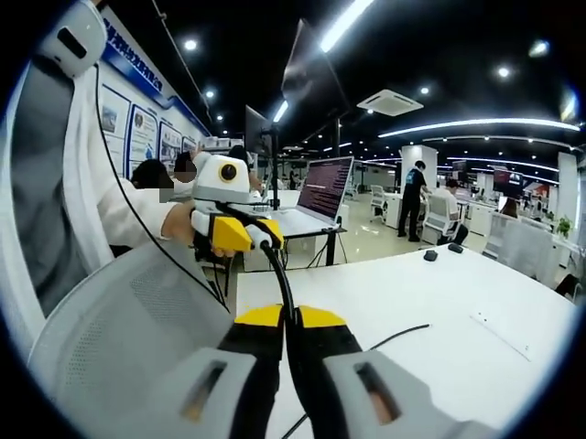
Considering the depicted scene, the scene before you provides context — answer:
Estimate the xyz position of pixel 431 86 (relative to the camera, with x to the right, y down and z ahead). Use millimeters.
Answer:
(2301, -2247, 1967)

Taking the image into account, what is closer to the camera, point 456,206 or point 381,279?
point 381,279

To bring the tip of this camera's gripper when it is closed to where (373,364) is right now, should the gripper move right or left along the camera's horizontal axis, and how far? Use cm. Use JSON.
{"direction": "right", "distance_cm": 2.4}

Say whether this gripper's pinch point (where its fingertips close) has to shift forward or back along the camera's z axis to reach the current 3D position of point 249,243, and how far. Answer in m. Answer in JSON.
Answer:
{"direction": "forward", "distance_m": 0.038}

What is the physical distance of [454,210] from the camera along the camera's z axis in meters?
2.137

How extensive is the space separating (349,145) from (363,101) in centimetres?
268.8

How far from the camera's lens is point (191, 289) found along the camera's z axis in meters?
0.302

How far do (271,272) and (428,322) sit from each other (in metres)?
0.511

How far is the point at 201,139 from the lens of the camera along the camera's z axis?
422.2 centimetres

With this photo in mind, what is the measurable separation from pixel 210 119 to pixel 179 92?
5.753 feet

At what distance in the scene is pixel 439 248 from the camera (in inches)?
32.77

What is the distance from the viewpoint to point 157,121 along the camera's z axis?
196.3 cm

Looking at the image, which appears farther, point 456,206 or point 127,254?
point 456,206

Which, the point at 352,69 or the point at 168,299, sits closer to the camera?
the point at 168,299

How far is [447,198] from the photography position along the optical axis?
212.3cm

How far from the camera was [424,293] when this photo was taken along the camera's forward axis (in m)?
0.469

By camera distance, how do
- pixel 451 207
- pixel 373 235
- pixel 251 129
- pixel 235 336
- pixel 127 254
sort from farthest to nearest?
pixel 373 235 → pixel 451 207 → pixel 251 129 → pixel 127 254 → pixel 235 336

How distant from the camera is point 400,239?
11.453 feet

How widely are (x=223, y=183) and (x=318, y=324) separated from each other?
213mm

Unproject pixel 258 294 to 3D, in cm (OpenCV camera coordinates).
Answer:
(-9.5, 20.1, 50.6)

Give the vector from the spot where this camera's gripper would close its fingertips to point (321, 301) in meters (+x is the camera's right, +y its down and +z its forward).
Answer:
(0.073, 0.149, 0.354)

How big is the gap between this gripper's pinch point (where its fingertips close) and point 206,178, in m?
0.194

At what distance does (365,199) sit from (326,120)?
546.4cm

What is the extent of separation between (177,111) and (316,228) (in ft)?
11.418

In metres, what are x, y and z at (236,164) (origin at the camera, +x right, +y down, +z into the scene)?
(-0.077, -0.080, 0.252)

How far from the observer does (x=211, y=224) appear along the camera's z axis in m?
0.181

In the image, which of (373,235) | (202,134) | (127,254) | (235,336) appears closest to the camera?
(235,336)
